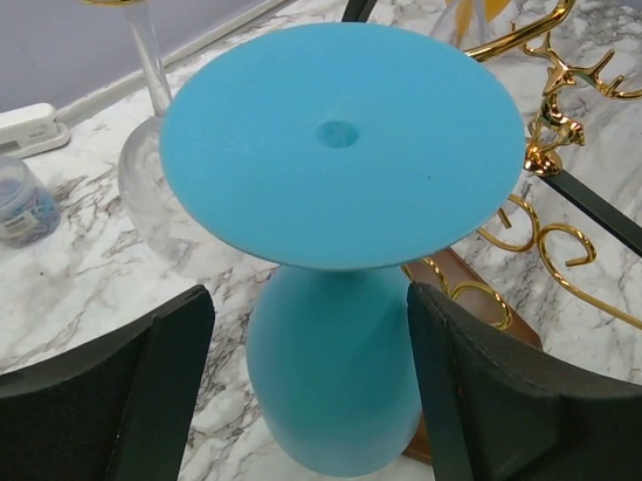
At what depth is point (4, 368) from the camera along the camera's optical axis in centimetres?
34.4

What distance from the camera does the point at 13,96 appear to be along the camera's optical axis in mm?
470

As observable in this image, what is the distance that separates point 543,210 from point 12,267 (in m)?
0.473

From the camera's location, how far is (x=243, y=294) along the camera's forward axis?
0.375 metres

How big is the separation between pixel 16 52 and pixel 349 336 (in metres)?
0.480

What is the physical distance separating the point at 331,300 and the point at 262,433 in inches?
8.30

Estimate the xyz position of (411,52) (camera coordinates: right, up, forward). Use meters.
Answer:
(0.022, 0.045, 0.108)

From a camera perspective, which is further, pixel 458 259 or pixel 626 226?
pixel 458 259

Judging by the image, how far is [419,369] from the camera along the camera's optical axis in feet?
0.438

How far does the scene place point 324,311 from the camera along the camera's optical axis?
0.145 metres

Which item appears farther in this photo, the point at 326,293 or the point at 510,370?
the point at 326,293

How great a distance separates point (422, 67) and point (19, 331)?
1.244ft

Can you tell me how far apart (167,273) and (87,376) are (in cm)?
32.2

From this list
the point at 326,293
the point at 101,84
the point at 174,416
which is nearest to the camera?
the point at 174,416

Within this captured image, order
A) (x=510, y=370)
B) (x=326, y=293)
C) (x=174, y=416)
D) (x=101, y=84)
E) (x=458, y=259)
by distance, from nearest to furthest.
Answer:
1. (x=510, y=370)
2. (x=174, y=416)
3. (x=326, y=293)
4. (x=458, y=259)
5. (x=101, y=84)

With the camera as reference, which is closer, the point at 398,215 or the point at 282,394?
the point at 398,215

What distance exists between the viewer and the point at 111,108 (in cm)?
50.3

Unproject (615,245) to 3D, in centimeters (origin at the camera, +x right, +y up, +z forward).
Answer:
(26.2, -0.4, 39.7)

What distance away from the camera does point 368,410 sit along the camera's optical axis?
0.156 m

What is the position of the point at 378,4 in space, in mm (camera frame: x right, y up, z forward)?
(78, 321, 614)

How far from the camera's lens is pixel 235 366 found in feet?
1.124

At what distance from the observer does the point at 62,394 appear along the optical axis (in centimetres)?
6.8

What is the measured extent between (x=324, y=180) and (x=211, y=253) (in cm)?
32.6
